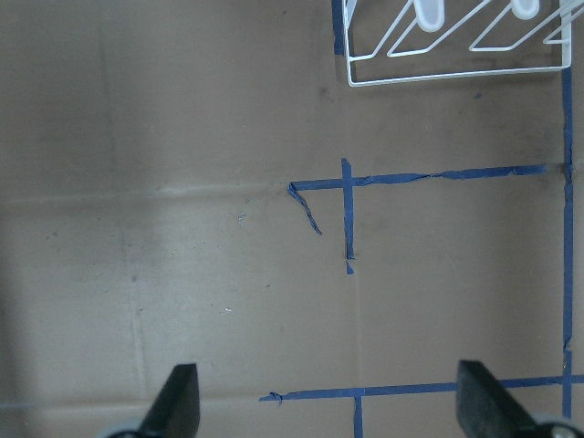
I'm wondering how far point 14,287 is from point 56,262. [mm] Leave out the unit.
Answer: 59
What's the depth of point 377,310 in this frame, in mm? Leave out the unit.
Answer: 478
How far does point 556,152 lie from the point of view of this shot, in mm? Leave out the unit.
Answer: 455
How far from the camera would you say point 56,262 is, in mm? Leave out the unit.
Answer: 479
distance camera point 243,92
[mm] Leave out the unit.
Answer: 455
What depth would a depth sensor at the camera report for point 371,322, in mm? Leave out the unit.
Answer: 480
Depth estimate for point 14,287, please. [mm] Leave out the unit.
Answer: 484
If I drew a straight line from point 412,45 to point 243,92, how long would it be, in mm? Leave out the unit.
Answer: 185
